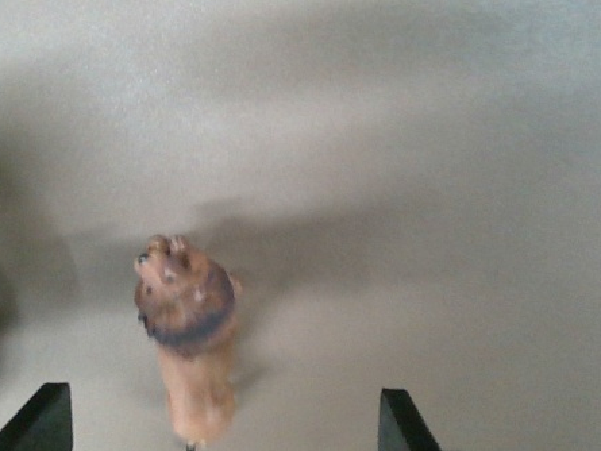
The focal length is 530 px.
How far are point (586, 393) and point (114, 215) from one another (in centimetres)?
24.0

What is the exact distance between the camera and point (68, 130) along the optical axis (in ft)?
0.710

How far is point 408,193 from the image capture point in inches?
9.16

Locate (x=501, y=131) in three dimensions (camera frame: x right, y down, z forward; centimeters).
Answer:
(8.5, -4.0, 22.8)

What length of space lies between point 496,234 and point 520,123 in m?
0.049

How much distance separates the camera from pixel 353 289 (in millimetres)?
243

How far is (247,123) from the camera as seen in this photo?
0.220m

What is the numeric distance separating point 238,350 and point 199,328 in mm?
81

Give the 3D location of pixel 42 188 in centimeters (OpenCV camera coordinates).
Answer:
(-11.4, -1.6, 22.2)

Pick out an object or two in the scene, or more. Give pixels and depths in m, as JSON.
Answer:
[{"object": "lion statue", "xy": [185, 353], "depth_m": 0.180}]

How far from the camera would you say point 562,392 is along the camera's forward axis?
0.263 meters

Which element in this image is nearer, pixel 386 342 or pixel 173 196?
pixel 173 196

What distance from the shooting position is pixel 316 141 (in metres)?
0.224

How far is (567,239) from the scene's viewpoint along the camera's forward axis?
242 mm

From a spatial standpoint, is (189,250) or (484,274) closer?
(189,250)

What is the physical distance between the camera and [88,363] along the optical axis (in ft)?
0.806

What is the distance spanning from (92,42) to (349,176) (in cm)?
12.1

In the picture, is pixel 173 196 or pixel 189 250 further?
pixel 173 196
